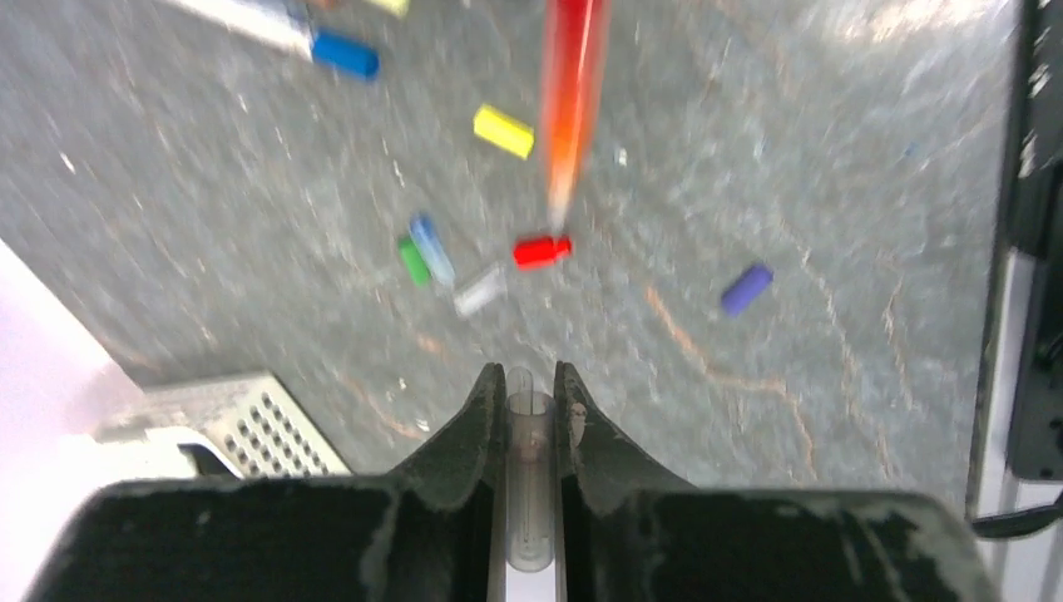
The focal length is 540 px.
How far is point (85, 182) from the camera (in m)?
0.394
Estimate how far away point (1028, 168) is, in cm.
23.1
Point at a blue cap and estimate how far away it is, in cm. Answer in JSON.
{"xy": [337, 50], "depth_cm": 27.1}
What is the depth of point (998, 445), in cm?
31.7
